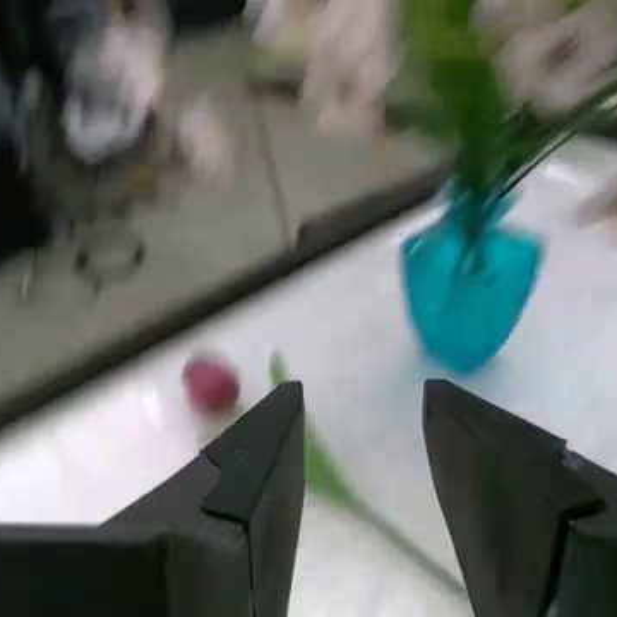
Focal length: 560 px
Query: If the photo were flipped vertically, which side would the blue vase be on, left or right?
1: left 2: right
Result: 2
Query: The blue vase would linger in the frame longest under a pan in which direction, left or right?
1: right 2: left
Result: 1
